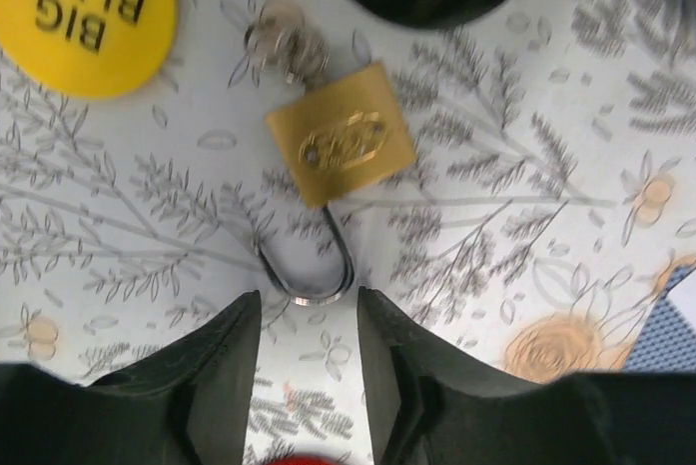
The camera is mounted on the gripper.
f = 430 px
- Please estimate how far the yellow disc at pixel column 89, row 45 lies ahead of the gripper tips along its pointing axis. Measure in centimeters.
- 3.4 centimeters
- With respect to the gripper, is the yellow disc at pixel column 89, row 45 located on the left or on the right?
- left
